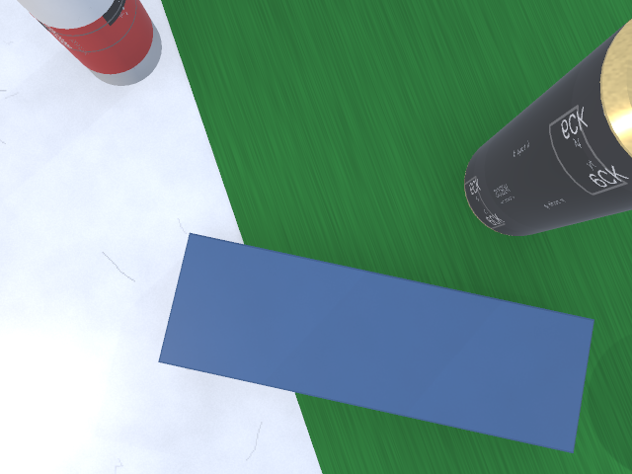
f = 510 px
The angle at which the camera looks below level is 84°.
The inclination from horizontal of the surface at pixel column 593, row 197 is 90°.
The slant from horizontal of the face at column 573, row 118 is 90°.
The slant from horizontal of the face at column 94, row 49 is 90°.
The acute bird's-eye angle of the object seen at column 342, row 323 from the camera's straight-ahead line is 79°.
